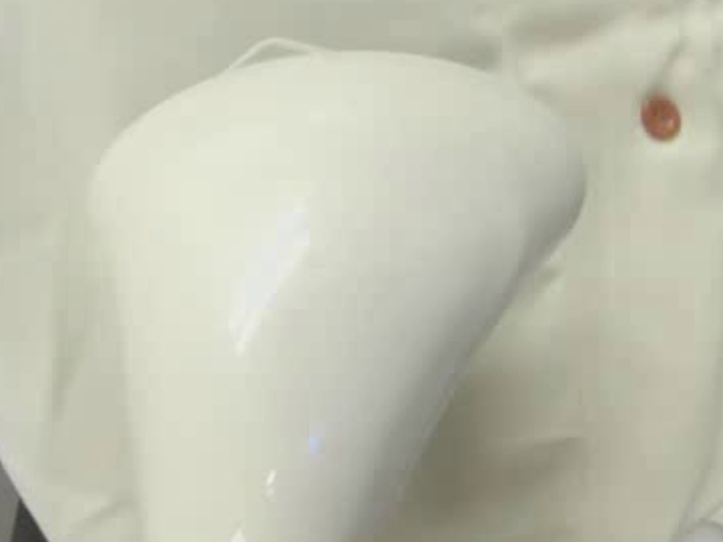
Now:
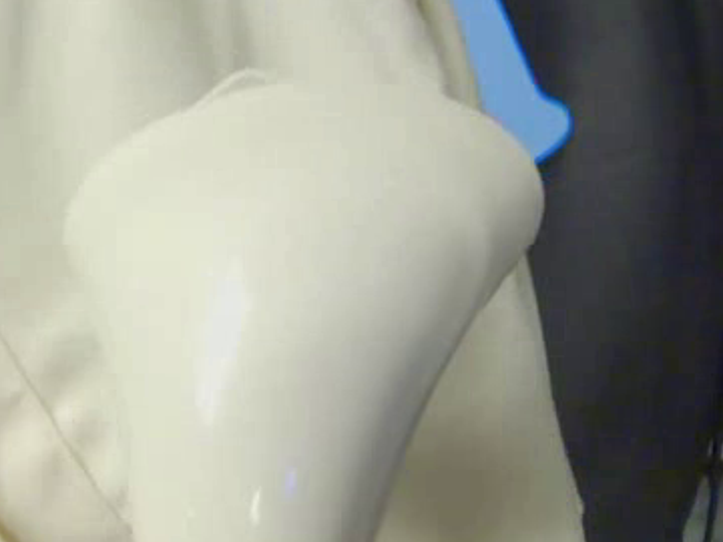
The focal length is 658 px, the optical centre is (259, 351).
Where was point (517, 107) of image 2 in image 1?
out of view
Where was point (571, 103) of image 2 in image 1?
out of view
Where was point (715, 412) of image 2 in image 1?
out of view
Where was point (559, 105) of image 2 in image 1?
out of view
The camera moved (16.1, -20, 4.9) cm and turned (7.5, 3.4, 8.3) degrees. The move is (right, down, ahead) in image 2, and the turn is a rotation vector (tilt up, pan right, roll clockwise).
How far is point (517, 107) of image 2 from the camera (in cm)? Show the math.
In image 1: out of view, so can't triangulate
Depth by eye ≈ 58.5 cm
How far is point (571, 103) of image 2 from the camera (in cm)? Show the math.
In image 1: out of view, so can't triangulate
Depth by eye ≈ 57.8 cm
